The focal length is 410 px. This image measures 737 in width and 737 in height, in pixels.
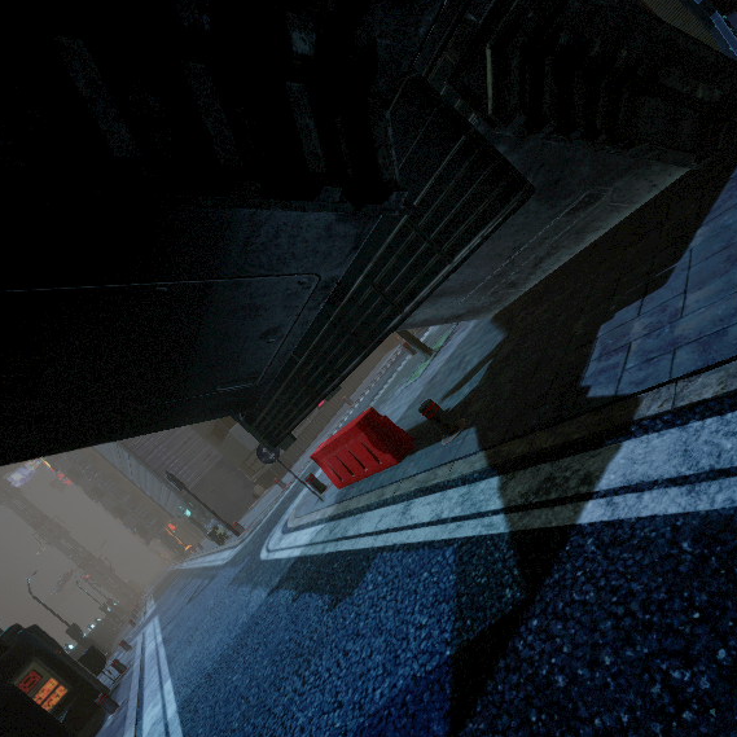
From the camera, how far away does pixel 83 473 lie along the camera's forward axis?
41.5m

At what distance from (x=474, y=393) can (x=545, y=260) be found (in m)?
2.86

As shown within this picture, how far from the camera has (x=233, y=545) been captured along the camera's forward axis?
1623cm

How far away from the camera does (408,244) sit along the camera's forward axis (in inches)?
111

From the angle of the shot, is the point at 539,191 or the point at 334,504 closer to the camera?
the point at 539,191

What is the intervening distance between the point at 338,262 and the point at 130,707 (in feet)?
38.3

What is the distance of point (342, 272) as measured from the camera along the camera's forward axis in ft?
10.7

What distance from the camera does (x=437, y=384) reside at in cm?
856

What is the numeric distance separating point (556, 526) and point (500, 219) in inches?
79.4

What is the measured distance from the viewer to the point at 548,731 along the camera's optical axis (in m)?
1.86

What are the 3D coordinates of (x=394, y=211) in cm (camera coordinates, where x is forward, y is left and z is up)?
(251, -15, 94)

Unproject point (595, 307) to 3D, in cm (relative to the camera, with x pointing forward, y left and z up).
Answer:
(495, -265, 71)

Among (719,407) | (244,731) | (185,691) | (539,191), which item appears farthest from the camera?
(185,691)

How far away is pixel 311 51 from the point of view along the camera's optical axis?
179 cm

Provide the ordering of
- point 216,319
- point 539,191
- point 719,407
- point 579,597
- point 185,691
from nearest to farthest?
1. point 579,597
2. point 719,407
3. point 216,319
4. point 539,191
5. point 185,691

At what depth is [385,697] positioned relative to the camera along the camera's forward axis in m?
2.85

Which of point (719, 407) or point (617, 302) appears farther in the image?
point (617, 302)

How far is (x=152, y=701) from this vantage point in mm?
8053

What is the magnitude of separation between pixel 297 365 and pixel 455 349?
232 inches

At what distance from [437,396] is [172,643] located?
33.3 ft

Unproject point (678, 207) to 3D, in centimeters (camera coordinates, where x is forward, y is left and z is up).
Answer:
(523, -378, 197)

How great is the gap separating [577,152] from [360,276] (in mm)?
3093

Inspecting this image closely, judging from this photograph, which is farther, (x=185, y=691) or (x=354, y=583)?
(x=185, y=691)
